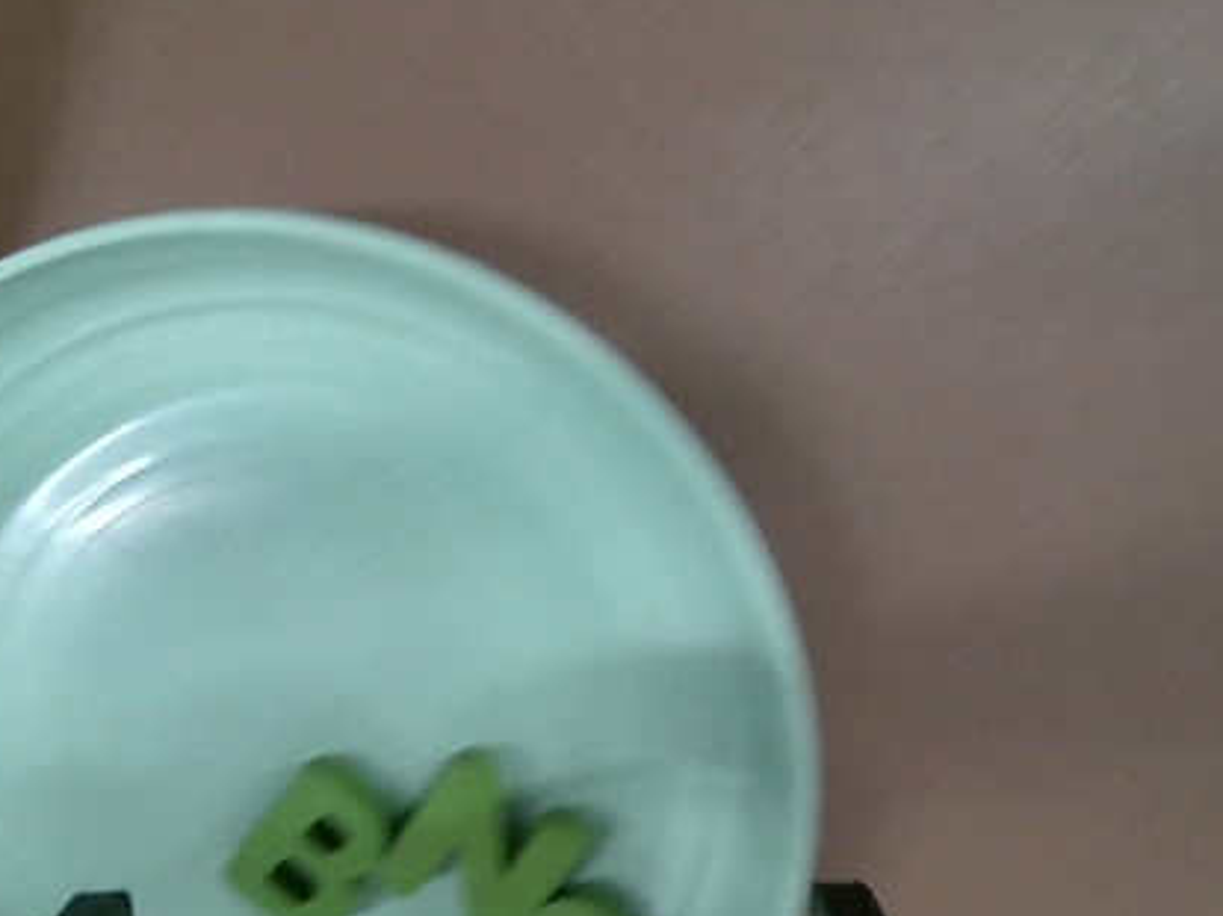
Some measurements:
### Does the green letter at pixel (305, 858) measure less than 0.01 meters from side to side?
Nope.

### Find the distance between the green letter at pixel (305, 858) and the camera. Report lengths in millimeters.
217 millimeters.

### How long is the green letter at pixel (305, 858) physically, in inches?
1.2 inches.

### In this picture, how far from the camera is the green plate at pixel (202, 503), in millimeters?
216 millimeters.

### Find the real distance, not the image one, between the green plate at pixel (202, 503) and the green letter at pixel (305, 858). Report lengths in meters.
0.070 meters.

